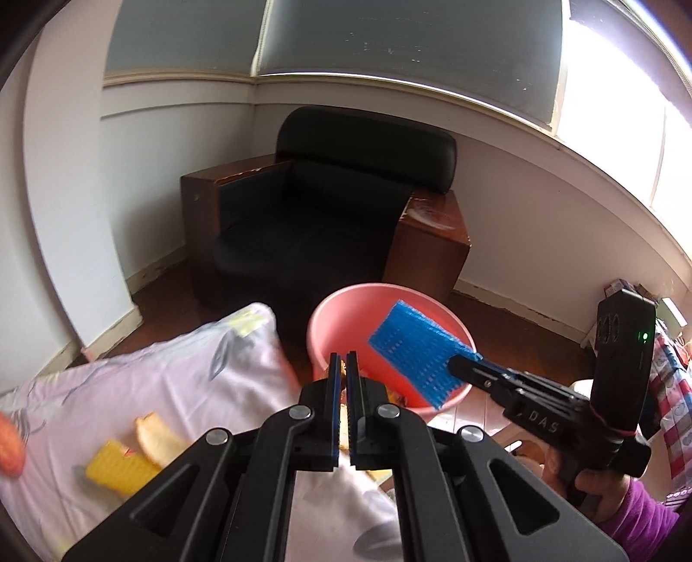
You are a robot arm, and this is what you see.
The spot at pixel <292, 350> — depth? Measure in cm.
Its depth is about 90.9 cm.
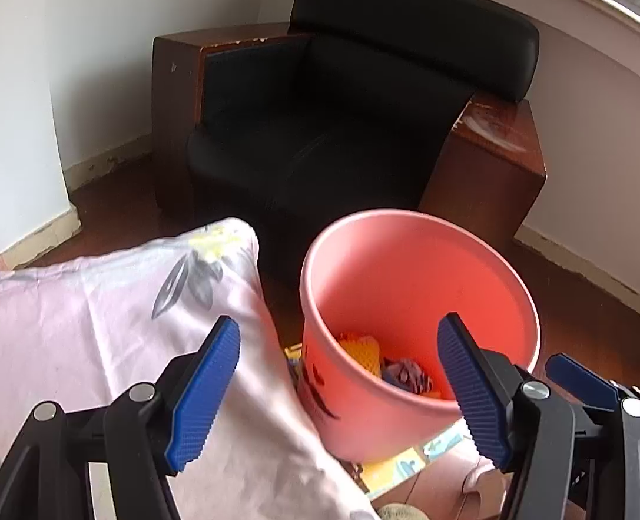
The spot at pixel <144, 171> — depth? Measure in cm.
Its depth is about 118.9 cm.
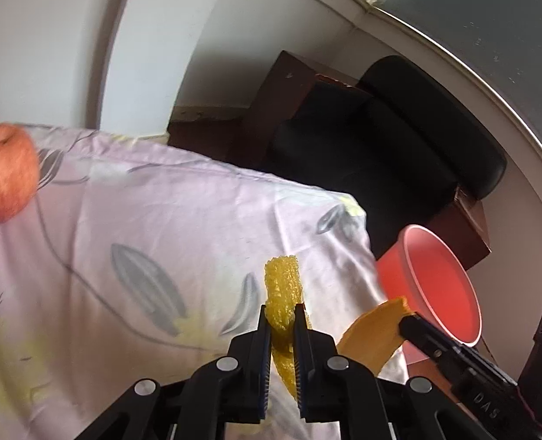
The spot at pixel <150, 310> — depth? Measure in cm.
Its depth is about 18.0 cm.
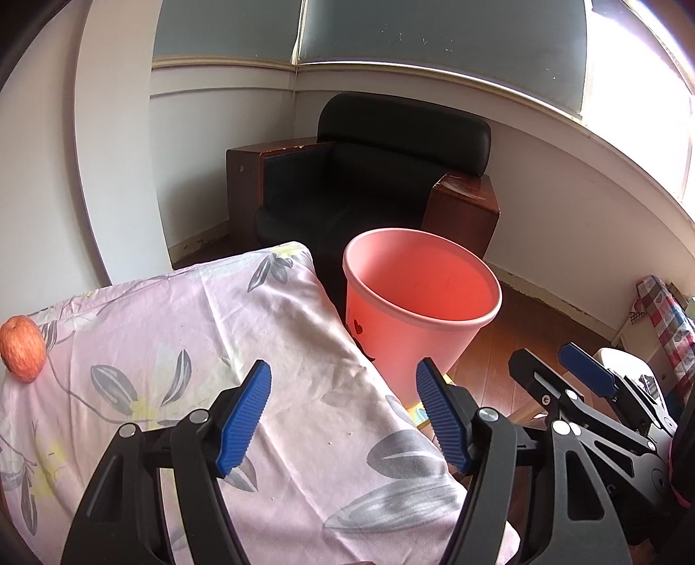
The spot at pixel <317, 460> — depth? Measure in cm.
Its depth is about 18.1 cm.
